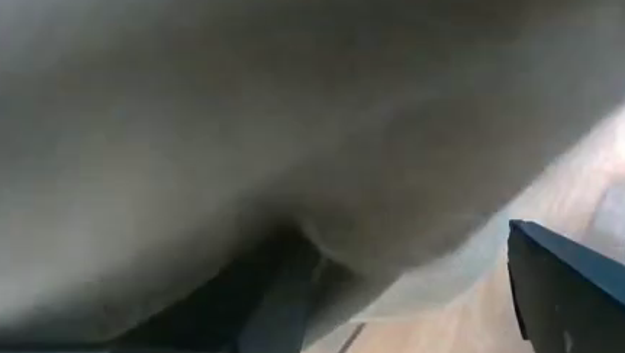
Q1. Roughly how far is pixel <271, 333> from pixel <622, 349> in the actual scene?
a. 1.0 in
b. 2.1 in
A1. b

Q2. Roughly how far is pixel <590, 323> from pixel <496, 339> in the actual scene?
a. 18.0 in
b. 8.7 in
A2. b

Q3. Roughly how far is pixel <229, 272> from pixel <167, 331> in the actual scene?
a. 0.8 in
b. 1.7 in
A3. a

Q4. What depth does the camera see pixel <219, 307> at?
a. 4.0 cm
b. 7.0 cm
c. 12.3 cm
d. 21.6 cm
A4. b

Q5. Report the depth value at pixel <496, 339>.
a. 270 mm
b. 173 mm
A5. a

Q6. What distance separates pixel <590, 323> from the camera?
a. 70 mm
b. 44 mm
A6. a

